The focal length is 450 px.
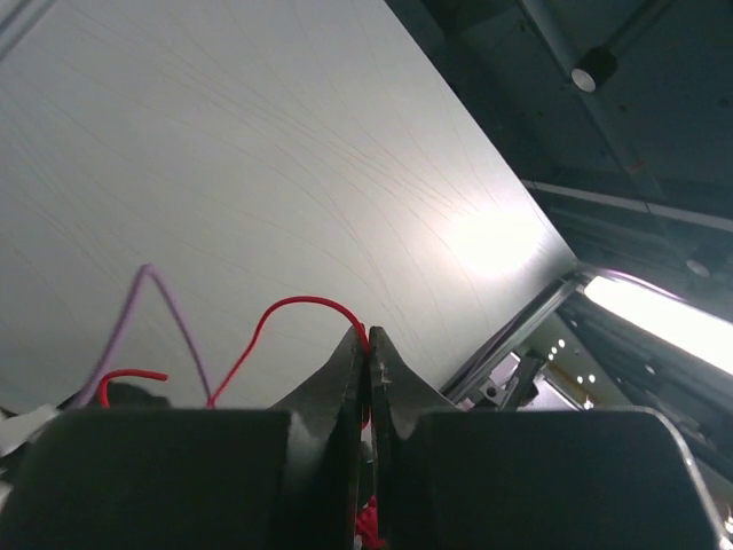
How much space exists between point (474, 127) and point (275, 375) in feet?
2.049

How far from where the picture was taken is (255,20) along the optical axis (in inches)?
28.13

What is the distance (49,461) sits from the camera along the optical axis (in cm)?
3.2

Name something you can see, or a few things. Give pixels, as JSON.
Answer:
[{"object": "red wire", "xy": [300, 299]}]

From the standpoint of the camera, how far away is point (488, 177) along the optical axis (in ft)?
2.925

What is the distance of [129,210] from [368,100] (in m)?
0.451

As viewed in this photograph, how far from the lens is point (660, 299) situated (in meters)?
0.778

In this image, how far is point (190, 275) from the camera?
0.803 meters

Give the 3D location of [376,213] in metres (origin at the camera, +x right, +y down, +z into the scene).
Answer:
(0.016, -0.120, 0.857)

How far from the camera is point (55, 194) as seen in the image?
2.344ft

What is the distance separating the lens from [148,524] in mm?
29

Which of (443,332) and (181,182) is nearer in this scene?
(181,182)

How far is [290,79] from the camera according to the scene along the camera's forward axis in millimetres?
753

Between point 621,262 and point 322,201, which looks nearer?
point 322,201

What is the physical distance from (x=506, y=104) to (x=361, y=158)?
3514mm

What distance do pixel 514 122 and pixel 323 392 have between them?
4.271m

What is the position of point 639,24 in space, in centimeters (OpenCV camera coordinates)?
(140.2, -129.9, 228.7)
